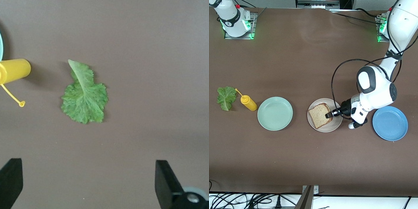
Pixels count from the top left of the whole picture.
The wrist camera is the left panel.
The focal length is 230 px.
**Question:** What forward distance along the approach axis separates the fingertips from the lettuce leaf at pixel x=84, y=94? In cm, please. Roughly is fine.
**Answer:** 39 cm.

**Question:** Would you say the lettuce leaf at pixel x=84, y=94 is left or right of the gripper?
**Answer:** left

